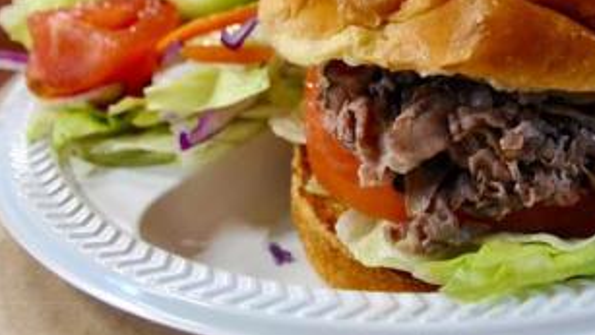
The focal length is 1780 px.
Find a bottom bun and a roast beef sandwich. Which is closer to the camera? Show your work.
Bottom bun: at (332, 246), depth ≈ 43.8 cm
Roast beef sandwich: at (528, 59), depth ≈ 39.8 cm
Comparison: 39.8 < 43.8
Closer: roast beef sandwich
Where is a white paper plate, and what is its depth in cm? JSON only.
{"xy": [301, 312], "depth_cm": 39.4}
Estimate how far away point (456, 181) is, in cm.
42.2
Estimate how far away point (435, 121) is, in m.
0.415
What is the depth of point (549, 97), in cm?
41.6
